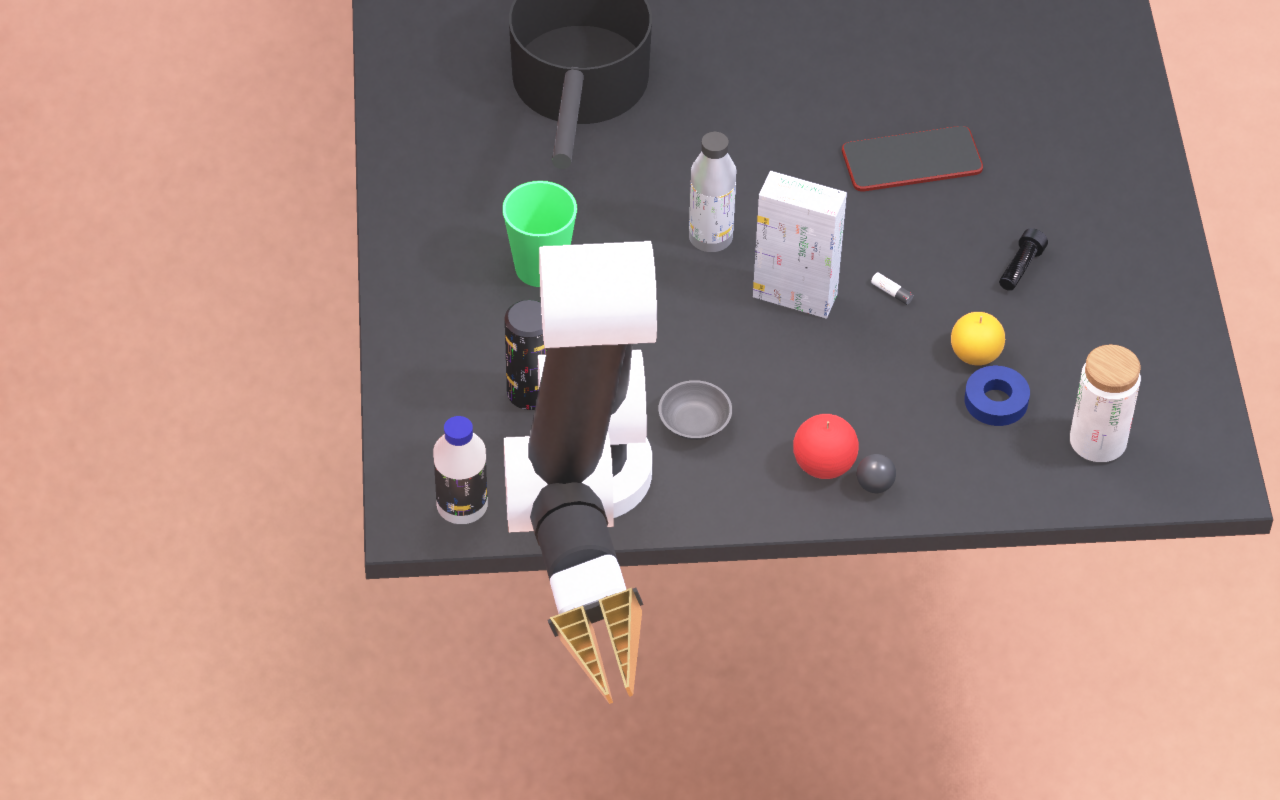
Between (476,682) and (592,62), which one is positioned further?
(476,682)

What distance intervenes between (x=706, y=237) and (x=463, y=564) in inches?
20.24

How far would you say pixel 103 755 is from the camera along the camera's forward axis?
14.010 feet

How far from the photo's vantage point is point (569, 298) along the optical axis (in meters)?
3.125

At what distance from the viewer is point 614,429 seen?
3.397 metres

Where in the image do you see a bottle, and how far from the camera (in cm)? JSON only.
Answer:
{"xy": [460, 473], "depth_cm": 342.2}

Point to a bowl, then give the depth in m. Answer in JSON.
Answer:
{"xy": [695, 409], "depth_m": 3.589}

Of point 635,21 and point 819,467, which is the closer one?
point 819,467

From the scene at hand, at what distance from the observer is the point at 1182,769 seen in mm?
4278

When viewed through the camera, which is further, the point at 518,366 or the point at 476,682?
the point at 476,682

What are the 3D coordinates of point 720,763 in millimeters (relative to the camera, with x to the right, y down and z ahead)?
(106, 479, 4275)

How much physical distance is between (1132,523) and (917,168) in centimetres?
55.1

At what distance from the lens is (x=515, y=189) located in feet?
12.005

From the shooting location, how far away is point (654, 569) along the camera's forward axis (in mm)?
4470

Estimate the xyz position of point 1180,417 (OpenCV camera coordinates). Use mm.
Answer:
(600, 19, 3596)

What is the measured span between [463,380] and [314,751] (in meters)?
0.854

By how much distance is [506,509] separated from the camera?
350.5cm

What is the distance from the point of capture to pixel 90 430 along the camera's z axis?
4608 mm

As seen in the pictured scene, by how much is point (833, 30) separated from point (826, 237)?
48.0 cm
